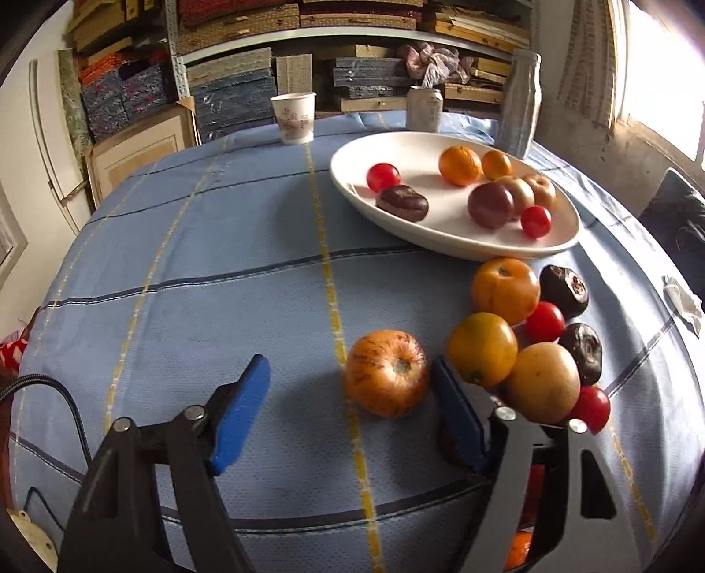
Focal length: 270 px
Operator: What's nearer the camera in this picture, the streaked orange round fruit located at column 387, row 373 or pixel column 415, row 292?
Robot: the streaked orange round fruit located at column 387, row 373
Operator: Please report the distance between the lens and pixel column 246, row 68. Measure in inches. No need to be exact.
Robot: ~33 inches
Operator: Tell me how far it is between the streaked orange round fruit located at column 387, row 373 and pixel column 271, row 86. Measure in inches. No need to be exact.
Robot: ~52 inches
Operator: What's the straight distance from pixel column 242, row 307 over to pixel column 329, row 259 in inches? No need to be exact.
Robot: ~3 inches
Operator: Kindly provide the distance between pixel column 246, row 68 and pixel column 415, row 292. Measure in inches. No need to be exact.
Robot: ~51 inches
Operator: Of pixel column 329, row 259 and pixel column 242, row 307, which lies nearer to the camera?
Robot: pixel column 242, row 307
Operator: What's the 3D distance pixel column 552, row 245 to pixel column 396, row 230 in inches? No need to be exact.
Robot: ~6 inches
